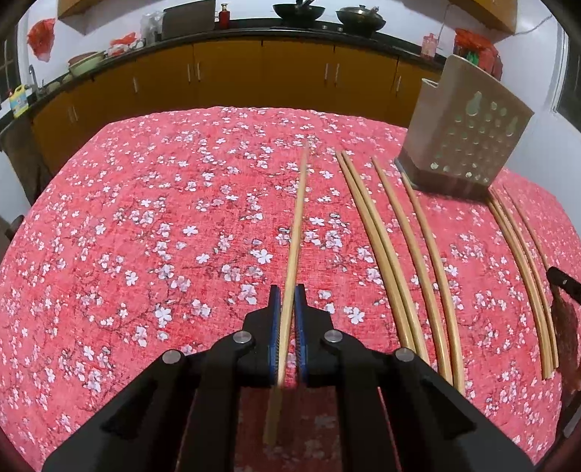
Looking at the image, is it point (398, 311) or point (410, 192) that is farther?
point (410, 192)

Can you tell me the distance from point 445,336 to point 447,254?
0.235ft

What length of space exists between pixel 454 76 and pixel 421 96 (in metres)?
0.052

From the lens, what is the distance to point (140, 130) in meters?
0.258

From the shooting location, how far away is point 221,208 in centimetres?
17.0

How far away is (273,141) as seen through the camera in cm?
23.9

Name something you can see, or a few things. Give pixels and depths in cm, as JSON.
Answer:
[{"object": "wooden chopstick", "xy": [297, 231], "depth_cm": 16.0}, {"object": "beige perforated utensil holder", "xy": [465, 141], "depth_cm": 15.8}, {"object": "table", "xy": [139, 216], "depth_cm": 15.9}]

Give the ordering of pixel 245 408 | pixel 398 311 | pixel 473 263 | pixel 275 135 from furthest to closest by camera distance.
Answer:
pixel 275 135 → pixel 473 263 → pixel 398 311 → pixel 245 408

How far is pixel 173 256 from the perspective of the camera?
13.9 cm

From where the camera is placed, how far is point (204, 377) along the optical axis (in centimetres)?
5.5

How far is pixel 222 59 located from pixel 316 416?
4.482 feet

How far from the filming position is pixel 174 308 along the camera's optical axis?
11.8 centimetres

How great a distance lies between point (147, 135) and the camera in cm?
24.6

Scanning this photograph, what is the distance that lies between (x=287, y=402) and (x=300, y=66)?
132.2cm

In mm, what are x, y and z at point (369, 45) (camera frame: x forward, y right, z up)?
(861, 427, 1017)

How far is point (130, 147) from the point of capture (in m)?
0.228

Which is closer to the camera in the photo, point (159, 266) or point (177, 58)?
point (159, 266)

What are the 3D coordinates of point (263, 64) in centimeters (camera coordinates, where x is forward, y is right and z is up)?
(96.1, -13.7, 90.5)
